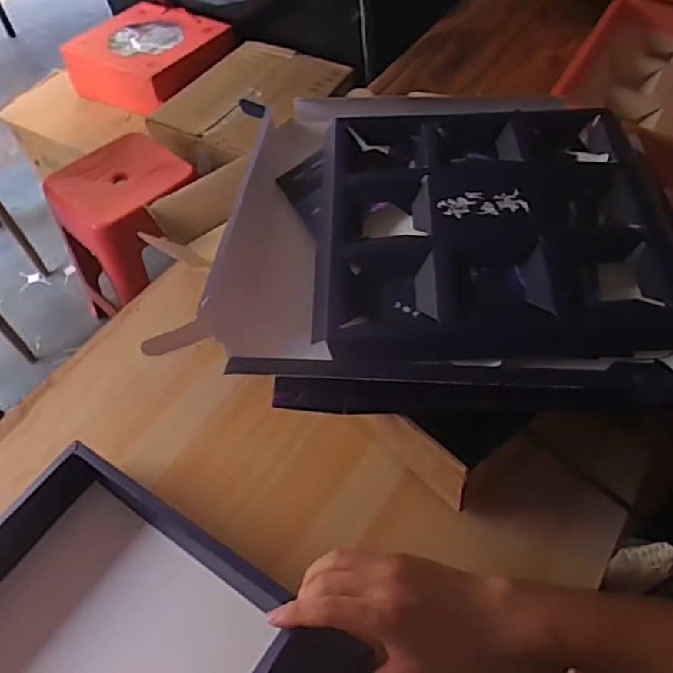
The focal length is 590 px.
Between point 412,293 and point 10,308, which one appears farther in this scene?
point 10,308

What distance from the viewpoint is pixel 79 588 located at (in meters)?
0.576

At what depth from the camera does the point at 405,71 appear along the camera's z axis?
1067mm

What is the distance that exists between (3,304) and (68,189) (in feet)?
2.583

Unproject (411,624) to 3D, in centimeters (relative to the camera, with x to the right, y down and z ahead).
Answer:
(5.2, 20.1, 40.4)

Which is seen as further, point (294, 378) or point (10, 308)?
point (10, 308)

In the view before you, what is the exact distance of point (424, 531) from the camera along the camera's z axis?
1.763 ft

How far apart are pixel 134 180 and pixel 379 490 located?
1186mm

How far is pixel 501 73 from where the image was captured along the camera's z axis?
1026 mm

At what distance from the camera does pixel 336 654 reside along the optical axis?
0.439m

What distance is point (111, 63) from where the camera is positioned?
1937 millimetres

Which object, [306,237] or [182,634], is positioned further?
[306,237]

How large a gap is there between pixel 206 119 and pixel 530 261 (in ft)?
4.485

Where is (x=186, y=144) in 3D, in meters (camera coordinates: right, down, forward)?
(-0.417, -0.535, 1.659)

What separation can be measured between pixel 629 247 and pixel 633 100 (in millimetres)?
504

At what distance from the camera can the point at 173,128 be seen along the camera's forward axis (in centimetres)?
164.9

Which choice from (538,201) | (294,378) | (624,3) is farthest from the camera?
(624,3)

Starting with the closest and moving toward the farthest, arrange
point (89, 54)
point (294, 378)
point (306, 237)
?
point (294, 378)
point (306, 237)
point (89, 54)

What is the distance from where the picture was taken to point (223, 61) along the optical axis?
1.898 meters

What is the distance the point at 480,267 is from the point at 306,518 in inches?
11.46

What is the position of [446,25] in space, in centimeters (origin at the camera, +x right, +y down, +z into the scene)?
(22.2, -62.6, 118.6)

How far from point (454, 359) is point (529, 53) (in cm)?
79.6

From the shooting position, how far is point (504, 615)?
1.399ft
